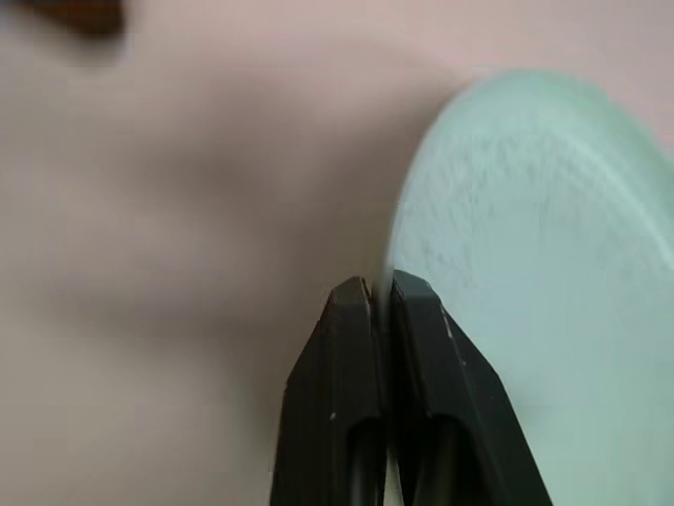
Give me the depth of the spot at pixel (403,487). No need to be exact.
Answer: 0.07 meters
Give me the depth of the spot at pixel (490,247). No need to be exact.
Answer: 0.13 meters
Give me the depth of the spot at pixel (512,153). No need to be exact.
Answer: 0.15 meters
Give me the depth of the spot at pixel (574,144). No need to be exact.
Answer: 0.17 meters
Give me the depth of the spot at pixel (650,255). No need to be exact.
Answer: 0.18 meters
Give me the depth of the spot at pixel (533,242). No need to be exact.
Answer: 0.15 meters
